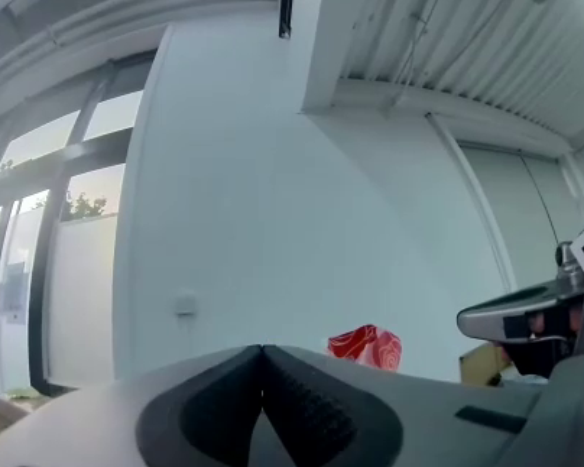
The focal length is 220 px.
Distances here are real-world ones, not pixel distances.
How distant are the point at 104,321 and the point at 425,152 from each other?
8.438 ft

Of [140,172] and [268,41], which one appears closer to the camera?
[140,172]

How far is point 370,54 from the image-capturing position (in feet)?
4.559

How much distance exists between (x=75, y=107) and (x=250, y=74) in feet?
7.552

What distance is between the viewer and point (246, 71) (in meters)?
1.576

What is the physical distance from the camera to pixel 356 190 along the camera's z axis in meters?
1.261

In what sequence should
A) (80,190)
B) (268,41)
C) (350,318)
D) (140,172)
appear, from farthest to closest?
(268,41) > (80,190) > (140,172) > (350,318)

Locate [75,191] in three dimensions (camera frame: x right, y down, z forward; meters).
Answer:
(-1.882, -0.397, 1.362)

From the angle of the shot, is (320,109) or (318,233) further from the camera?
(320,109)

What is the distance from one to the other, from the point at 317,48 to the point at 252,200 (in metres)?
0.943

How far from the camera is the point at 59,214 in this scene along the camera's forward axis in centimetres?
125.8

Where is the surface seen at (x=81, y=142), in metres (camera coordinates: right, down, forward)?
(-1.977, -0.917, 1.443)

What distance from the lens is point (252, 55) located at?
66.67 inches

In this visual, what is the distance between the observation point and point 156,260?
0.939 meters

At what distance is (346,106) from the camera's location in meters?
1.547

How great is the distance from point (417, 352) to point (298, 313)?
657 millimetres

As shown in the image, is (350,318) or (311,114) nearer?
(350,318)

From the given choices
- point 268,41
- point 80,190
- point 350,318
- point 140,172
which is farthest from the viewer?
point 268,41

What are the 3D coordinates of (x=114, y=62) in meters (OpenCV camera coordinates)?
(-2.451, -2.553, 2.072)

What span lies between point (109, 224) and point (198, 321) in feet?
3.760

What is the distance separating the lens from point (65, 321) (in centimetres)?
99.6

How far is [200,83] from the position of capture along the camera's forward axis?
146.5 cm

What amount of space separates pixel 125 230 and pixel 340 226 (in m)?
1.156
